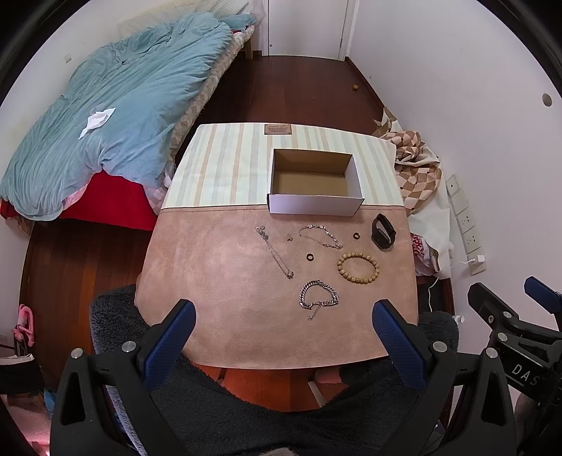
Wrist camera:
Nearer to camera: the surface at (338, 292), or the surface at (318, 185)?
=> The surface at (338, 292)
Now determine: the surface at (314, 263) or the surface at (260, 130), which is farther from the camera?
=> The surface at (260, 130)
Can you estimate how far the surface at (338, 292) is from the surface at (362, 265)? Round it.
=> Approx. 8 centimeters
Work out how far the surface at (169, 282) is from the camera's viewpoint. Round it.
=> Approx. 38 centimeters
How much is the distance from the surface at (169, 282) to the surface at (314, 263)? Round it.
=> Approx. 29 centimeters
